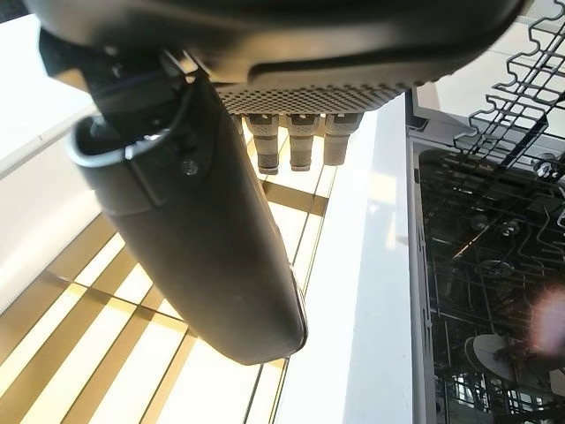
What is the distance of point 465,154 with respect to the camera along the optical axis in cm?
43.1

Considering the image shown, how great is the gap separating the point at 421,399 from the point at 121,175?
21.9 centimetres

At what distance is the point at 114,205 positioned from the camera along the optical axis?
5.5cm

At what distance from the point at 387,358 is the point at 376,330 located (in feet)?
0.070

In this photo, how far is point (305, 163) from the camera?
17.1cm

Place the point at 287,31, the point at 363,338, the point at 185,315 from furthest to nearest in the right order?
the point at 363,338 > the point at 185,315 > the point at 287,31

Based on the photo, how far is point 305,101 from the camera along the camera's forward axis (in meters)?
0.076

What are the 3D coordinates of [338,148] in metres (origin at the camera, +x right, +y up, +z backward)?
(0.028, 0.036, -0.134)

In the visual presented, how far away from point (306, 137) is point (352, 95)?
8.4cm

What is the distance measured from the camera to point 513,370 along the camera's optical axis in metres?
0.344

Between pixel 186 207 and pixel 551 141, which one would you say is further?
pixel 551 141

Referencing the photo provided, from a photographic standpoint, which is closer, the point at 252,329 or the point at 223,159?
the point at 223,159

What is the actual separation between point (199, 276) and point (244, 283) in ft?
0.038

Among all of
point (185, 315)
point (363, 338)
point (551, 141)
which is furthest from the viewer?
point (551, 141)

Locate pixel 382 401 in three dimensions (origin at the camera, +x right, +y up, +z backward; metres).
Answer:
(0.067, -0.120, -0.178)

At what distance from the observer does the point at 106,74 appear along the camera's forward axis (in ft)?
0.155

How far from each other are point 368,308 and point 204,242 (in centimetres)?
20.3

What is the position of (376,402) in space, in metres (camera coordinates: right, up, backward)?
(0.063, -0.121, -0.178)

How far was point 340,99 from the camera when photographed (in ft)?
0.238

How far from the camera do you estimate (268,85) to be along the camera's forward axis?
0.061 metres

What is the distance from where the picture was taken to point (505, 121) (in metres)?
0.401

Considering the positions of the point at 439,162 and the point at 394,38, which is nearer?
the point at 394,38

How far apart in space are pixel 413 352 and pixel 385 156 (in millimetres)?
274
